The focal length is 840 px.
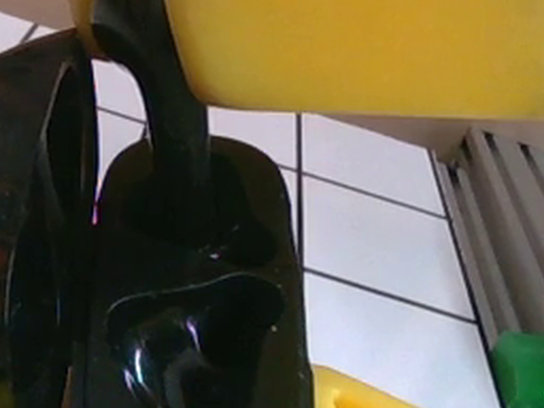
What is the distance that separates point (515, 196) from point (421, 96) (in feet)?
1.88

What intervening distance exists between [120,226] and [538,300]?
18.57 inches

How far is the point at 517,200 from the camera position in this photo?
624mm

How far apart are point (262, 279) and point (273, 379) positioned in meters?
0.01

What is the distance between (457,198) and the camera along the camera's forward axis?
62.9cm

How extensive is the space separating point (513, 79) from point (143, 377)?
0.04 metres

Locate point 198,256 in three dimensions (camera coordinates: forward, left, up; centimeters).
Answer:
(8.0, 0.7, -0.5)

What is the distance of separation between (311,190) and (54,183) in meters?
0.46

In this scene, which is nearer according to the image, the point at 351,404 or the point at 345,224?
the point at 351,404

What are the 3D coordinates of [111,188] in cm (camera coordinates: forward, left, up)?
(8.5, 1.6, 0.2)

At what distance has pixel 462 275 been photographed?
0.51 meters

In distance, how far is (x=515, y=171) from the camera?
2.158ft

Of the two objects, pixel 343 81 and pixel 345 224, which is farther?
pixel 345 224

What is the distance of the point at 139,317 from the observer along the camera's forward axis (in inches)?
2.91

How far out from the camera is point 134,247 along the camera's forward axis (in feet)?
0.26

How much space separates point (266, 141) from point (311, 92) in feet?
1.59

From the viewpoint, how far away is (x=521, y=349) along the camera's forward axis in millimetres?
446

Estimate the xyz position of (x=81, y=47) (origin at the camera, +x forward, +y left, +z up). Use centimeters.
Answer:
(8.4, 2.0, 1.6)

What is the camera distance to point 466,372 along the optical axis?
0.43m

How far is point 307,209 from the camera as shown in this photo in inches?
19.96
